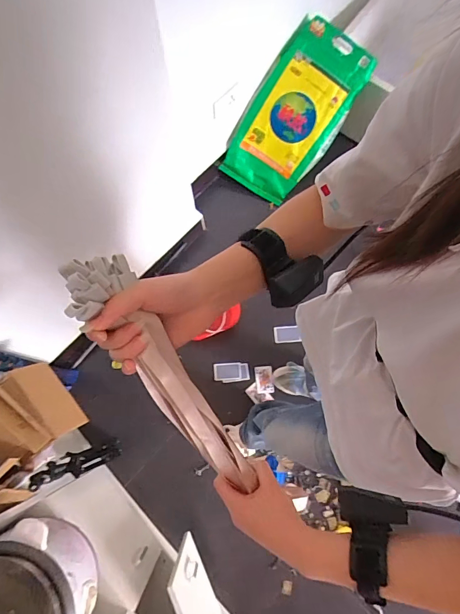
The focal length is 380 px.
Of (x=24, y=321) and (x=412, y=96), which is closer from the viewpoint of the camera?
(x=412, y=96)

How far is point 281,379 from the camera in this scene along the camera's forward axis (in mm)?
1300

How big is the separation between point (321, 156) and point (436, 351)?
1.23m

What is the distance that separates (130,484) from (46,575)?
1.990 ft

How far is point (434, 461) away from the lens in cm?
39.9

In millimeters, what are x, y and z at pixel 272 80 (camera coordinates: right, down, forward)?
(146, -771, 1283)

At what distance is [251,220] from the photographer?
4.774 feet

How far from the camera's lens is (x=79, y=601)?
697mm

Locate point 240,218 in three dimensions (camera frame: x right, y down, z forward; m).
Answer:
(0.041, -0.334, 1.423)

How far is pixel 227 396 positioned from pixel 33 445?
0.68 metres

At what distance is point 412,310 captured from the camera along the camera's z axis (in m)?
0.30

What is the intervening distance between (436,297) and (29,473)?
875mm

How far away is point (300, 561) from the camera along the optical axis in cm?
40.1

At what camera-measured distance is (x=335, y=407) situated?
53.8 centimetres

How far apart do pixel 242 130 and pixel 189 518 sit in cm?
135.2

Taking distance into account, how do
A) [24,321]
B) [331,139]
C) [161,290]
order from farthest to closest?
[331,139] > [24,321] > [161,290]

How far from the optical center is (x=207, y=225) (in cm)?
138.9

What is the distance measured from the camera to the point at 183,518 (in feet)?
4.14

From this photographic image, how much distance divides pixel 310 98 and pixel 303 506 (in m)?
1.21

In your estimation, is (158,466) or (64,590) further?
(158,466)

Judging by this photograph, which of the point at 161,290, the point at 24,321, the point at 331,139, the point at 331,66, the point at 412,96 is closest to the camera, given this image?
the point at 412,96

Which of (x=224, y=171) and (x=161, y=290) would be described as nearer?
(x=161, y=290)

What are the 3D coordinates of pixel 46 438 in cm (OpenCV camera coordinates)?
(-37.5, 26.9, 76.6)
